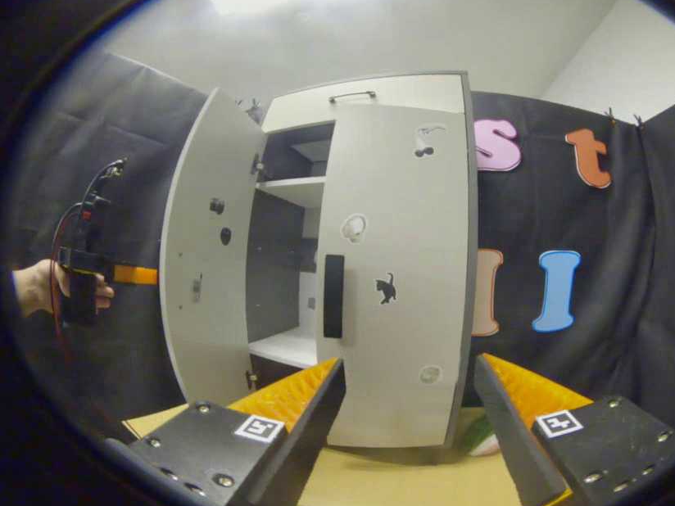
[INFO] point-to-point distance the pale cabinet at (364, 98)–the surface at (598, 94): 165.7 cm
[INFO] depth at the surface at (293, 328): 84.6 cm
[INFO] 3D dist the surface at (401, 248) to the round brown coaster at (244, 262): Round brown coaster not found
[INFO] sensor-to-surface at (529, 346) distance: 67.6 cm
